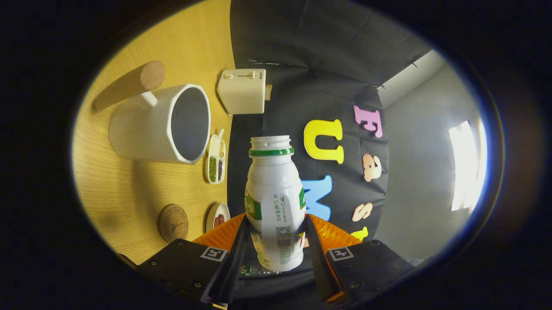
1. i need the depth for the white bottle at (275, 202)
Close to 104 millimetres.
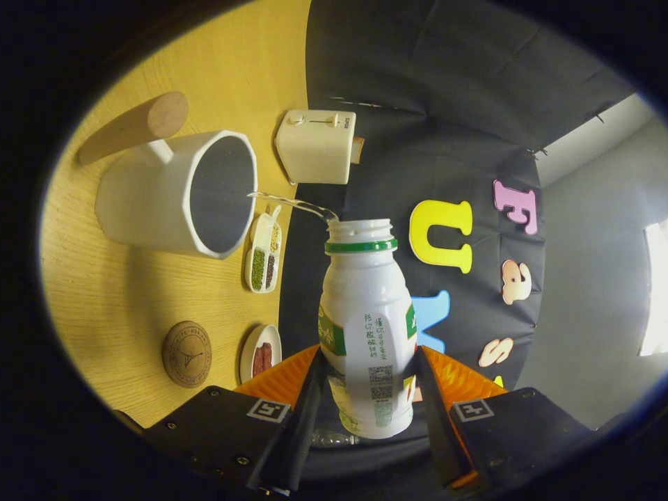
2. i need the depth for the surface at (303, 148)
Close to 469 millimetres.
